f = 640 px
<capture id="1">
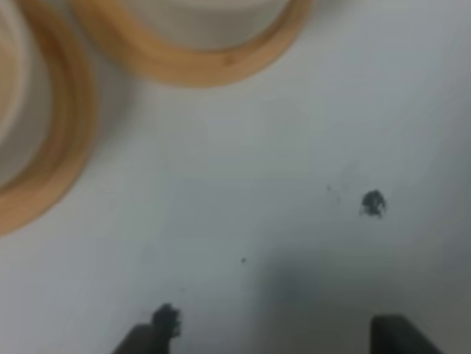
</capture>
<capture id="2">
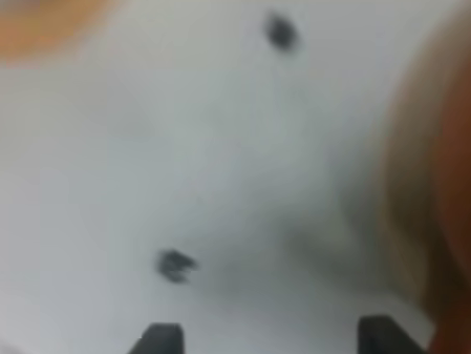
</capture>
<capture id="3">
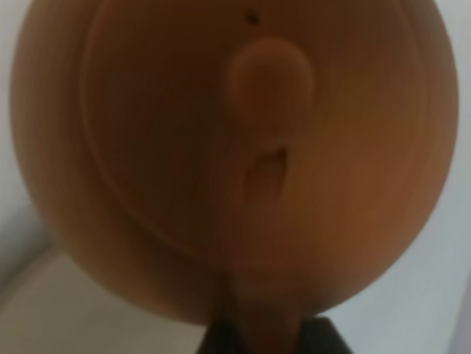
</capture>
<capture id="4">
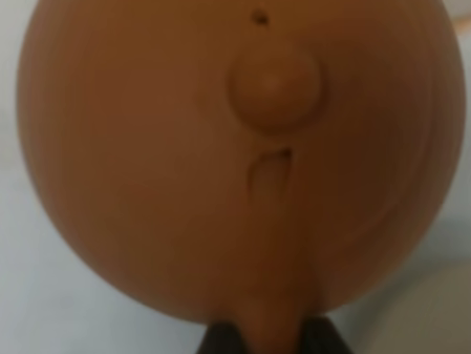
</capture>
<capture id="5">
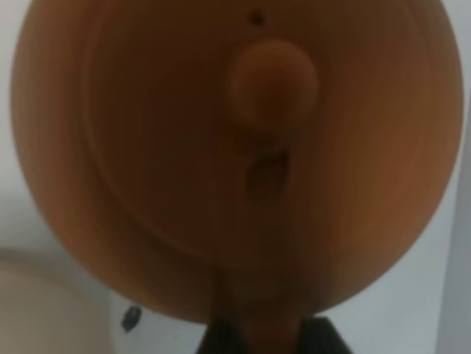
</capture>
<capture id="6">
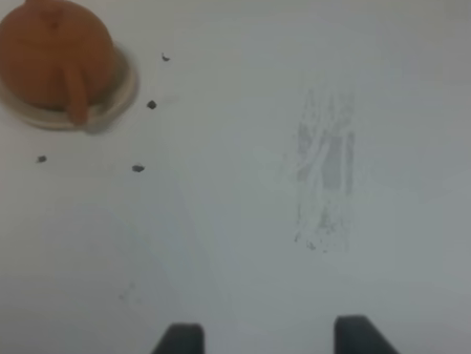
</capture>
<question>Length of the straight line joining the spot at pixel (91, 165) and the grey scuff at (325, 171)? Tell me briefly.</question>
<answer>0.174m or so.</answer>
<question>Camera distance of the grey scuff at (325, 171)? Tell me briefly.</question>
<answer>Estimated at 0.481m.</answer>
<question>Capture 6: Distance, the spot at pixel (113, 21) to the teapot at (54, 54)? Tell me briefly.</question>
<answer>My estimate is 0.139m.</answer>
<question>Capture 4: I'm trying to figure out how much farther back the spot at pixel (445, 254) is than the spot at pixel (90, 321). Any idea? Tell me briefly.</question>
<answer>By about 0.035m.</answer>
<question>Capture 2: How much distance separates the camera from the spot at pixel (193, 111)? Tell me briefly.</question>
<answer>It's roughly 0.180m from the lens.</answer>
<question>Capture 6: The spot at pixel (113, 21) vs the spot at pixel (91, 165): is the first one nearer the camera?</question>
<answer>No.</answer>
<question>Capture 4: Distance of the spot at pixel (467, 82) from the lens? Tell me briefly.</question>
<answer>That's 0.260m.</answer>
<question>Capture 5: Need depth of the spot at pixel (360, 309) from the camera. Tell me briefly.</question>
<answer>Roughly 0.320m from the viewpoint.</answer>
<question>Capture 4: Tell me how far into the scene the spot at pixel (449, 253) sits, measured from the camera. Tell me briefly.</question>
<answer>The depth is 0.258m.</answer>
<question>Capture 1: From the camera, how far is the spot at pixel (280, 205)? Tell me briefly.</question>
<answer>It's roughly 0.190m from the lens.</answer>
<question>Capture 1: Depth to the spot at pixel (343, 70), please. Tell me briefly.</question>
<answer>Somewhere near 0.196m.</answer>
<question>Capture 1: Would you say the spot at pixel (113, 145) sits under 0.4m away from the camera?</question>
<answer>Yes.</answer>
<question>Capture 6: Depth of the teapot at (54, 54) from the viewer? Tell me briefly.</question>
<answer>I'd say 0.457m.</answer>
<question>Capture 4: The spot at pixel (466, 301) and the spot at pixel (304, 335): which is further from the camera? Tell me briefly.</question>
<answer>The spot at pixel (466, 301) is further away.</answer>
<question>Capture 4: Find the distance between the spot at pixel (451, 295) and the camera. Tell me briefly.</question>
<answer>Depth: 0.252m.</answer>
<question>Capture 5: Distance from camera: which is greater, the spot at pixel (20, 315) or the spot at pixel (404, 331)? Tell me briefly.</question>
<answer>I'd go with the spot at pixel (404, 331).</answer>
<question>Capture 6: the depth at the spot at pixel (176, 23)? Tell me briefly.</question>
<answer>Its depth is about 0.588m.</answer>
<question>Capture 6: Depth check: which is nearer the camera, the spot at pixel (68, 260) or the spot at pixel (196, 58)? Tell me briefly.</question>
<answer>The spot at pixel (68, 260) is closer.</answer>
